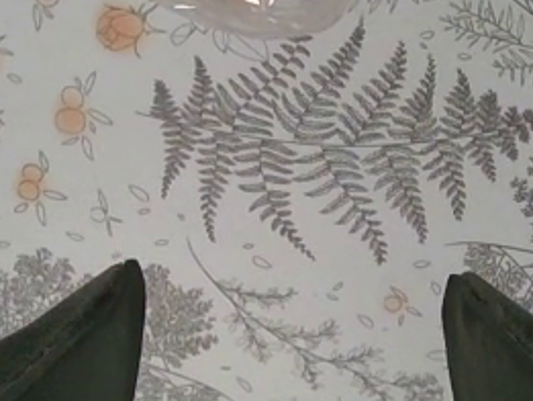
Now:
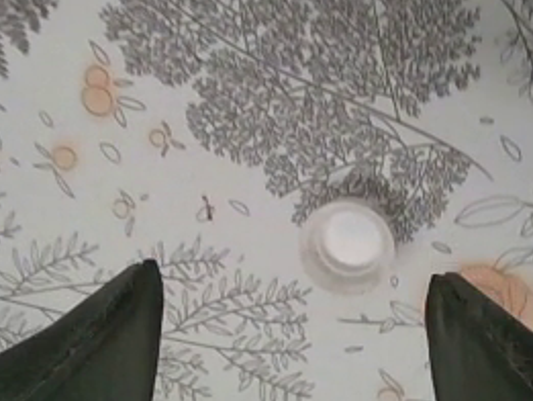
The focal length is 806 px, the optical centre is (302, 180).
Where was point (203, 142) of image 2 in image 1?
hidden
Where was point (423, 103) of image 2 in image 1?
[183, 359]
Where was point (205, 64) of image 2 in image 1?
hidden
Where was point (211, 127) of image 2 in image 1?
hidden
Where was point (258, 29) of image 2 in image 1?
hidden
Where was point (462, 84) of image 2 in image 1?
[207, 346]
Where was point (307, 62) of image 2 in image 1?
hidden
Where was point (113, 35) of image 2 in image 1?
out of view
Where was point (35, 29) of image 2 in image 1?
out of view
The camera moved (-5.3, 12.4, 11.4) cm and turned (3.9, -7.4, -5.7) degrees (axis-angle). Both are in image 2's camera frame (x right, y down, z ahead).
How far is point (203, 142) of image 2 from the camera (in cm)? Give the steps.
Same point in image 1: hidden, so can't triangulate
Estimated depth: about 26.4 cm
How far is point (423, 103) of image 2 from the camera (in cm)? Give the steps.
Same point in image 1: (183, 359)
Lens distortion: small
Corrected for the turn = (183, 359) rotated by (-3.9, 7.4, 5.7) degrees = (267, 407)
Disparity in y = 407 - 103 = 304 px
Pixels from centre = 407 - 180 = 227 px
Depth = (focal length * move down - pixels from centre * move ahead) / disparity = (806 * 12.4 - 227 * 11.4) / 304 = (9994.4 - 2587.8) / 304 = 7406.6 / 304 = 24.4 cm
